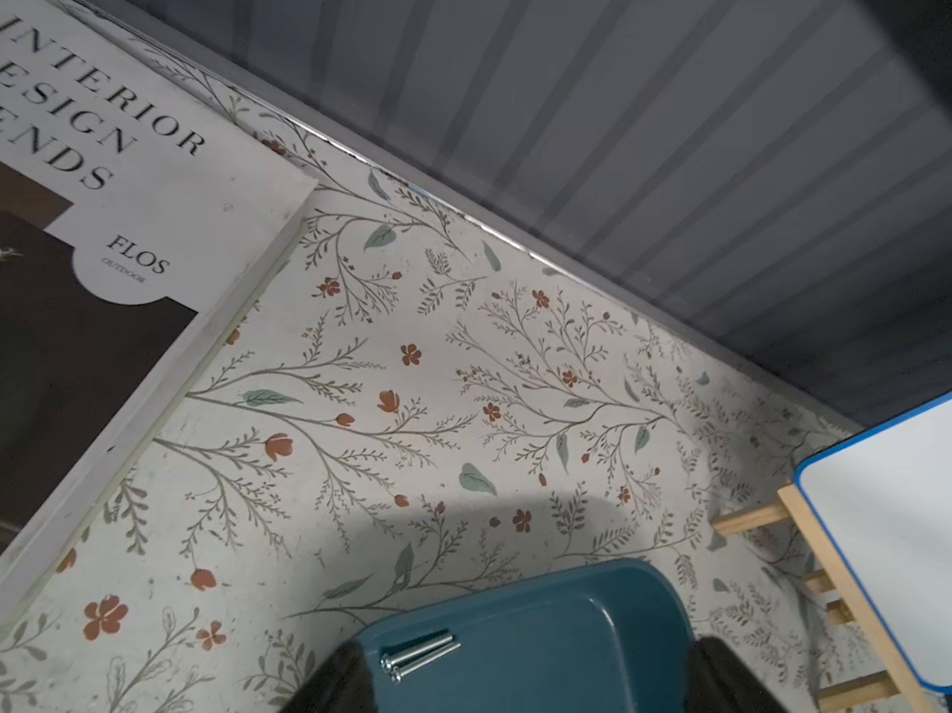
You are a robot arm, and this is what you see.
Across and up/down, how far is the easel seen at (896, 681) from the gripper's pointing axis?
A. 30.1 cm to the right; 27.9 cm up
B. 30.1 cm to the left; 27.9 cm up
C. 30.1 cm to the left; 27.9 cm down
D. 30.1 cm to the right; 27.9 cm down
D
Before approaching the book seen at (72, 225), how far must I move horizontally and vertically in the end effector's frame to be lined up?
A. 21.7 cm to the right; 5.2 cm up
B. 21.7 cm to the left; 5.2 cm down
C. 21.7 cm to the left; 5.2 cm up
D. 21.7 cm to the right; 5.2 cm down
C
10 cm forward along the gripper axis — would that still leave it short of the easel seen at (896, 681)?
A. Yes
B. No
A
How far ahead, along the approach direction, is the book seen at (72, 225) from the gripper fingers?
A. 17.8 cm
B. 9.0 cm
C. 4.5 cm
A
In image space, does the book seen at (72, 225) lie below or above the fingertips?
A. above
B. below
A
